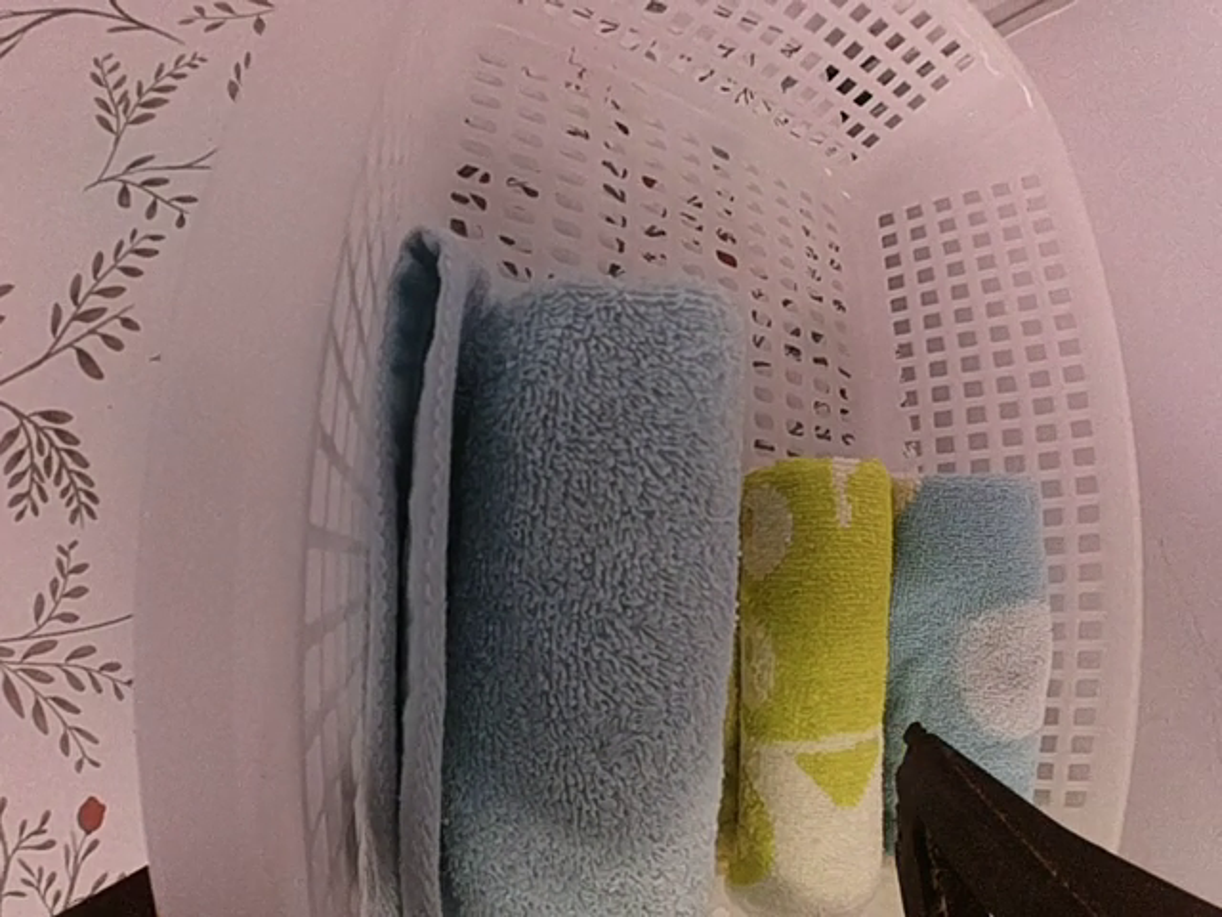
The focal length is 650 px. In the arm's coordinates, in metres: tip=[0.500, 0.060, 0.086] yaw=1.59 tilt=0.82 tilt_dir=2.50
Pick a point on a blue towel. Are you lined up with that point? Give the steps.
Blue towel: pixel (604, 660)
Going straight down, the gripper lands at: (463, 707)
Error right in the picture ≈ -0.004 m
Error up in the picture ≈ 0.022 m
Picture right, in the arm's axes = (cos(yaw), sin(yaw)) = (cos(1.59), sin(1.59)) = (-0.019, 1.000)
Picture up, in the arm's axes = (-sin(yaw), cos(yaw)) = (-1.000, -0.019)
Move = error right · picture right + error up · picture up = -0.004 · (-0.019, 1.000) + 0.022 · (-1.000, -0.019) = (-0.022, -0.004) m
New position = tip + move = (0.500, 0.060) + (-0.022, -0.004) = (0.478, 0.056) m
Distance to move = √((-0.022)² + (-0.004)²) = 0.022 m
Lined up (within 0.02 m)? 0.022 ≥ 0.02, so no
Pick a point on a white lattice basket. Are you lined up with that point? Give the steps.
White lattice basket: pixel (850, 163)
Going straight down, the gripper lands at: (463, 707)
Error right in the picture ≈ 0.170 m
Error up in the picture ≈ 0.212 m
Picture right, in the arm's axes = (cos(yaw), sin(yaw)) = (cos(1.59), sin(1.59)) = (-0.019, 1.000)
Picture up, in the arm's axes = (-sin(yaw), cos(yaw)) = (-1.000, -0.019)
Move = error right · picture right + error up · picture up = 0.170 · (-0.019, 1.000) + 0.212 · (-1.000, -0.019) = (-0.215, 0.166) m
New position = tip + move = (0.500, 0.060) + (-0.215, 0.166) = (0.285, 0.226) m
Distance to move = √((-0.215)² + 0.166²) = 0.272 m
Lined up (within 0.02 m)? 0.272 ≥ 0.02, so no
